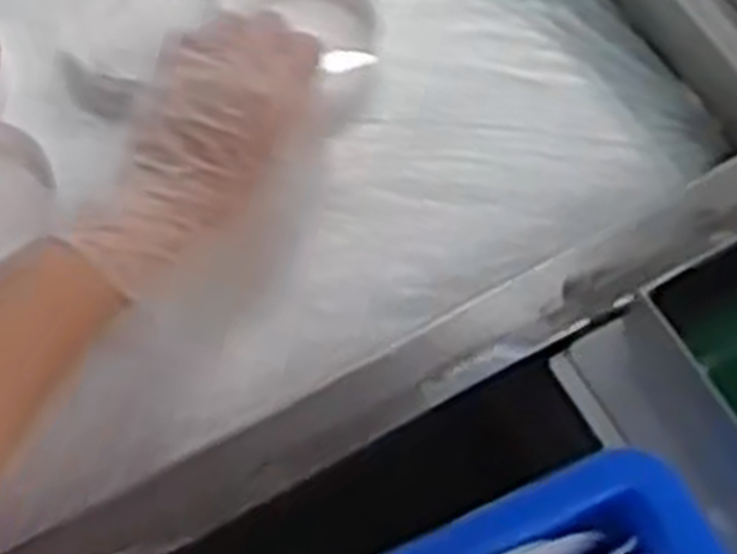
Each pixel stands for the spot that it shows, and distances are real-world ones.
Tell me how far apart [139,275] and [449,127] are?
0.185 meters

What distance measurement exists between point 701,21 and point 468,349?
0.665 ft

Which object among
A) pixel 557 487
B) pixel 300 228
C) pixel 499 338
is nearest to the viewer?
pixel 557 487

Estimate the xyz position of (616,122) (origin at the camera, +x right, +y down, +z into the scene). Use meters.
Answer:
(0.117, -0.073, 0.615)

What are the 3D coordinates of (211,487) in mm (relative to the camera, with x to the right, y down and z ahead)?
(-61, 83, 498)

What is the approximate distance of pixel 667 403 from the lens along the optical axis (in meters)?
0.518

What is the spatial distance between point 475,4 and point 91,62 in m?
0.193

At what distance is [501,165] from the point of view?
609mm

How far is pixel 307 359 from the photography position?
21.86 inches

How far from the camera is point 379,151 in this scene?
610 mm

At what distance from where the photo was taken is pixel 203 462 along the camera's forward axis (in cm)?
49.9

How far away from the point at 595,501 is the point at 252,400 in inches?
5.92

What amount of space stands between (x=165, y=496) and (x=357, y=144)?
0.202m

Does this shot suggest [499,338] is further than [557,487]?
Yes

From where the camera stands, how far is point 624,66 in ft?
2.052

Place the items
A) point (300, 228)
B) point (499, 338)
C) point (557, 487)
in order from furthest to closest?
point (300, 228) > point (499, 338) > point (557, 487)

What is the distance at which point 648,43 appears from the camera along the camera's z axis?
628 millimetres

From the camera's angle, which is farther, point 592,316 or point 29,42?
point 29,42

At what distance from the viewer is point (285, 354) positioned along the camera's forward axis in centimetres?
55.3

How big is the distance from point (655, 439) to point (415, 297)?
124 mm

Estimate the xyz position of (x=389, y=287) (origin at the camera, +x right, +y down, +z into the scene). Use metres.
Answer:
(0.010, 0.005, 0.581)

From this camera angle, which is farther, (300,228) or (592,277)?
(300,228)

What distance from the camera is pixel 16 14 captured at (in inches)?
24.70
